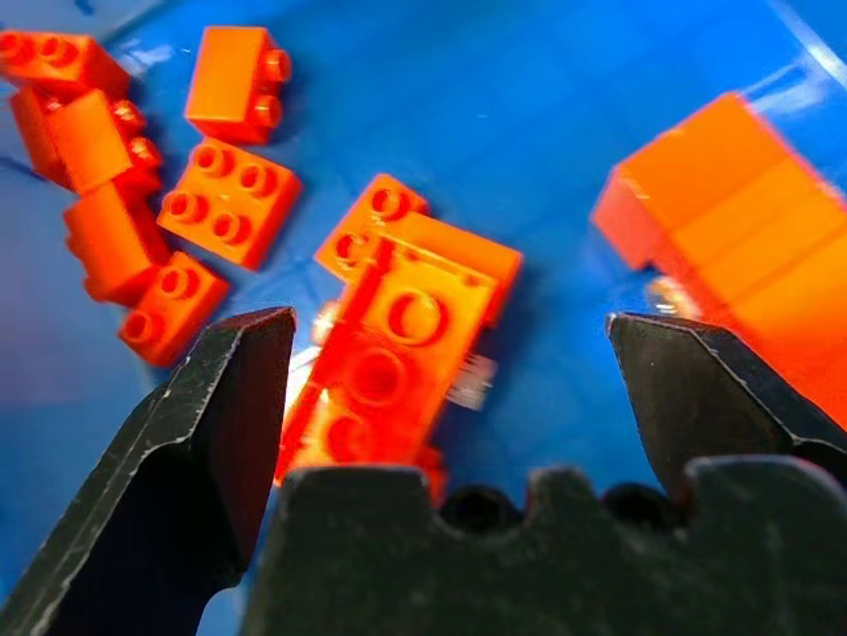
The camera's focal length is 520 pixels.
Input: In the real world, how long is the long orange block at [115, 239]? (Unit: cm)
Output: 3.4cm
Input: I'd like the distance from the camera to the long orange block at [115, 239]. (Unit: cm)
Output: 14.6cm
